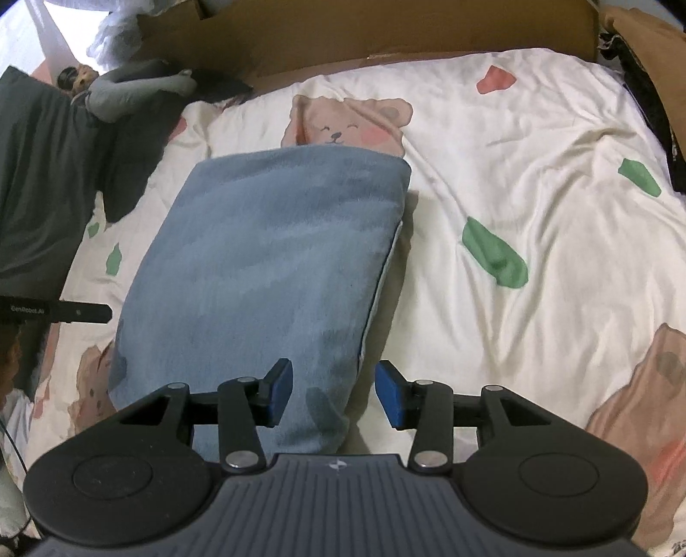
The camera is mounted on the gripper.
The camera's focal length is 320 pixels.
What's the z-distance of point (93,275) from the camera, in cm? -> ~44.4 centimetres
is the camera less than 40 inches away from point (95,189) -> yes
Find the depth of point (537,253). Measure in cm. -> ~22.1 centimetres
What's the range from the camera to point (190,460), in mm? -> ~51 millimetres
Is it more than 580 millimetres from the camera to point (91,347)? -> no
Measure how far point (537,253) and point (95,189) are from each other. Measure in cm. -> ~79.5 centimetres
